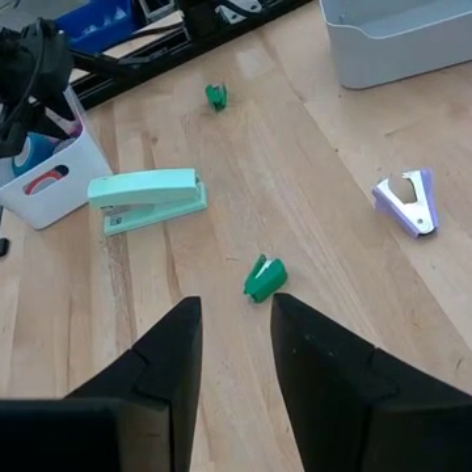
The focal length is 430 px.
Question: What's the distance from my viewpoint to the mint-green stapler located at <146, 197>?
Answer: Approx. 42.9 cm.

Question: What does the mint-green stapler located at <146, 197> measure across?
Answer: Approx. 5.5 cm.

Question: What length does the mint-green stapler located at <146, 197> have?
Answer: Approx. 10.7 cm.

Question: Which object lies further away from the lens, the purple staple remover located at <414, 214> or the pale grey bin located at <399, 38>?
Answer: The pale grey bin.

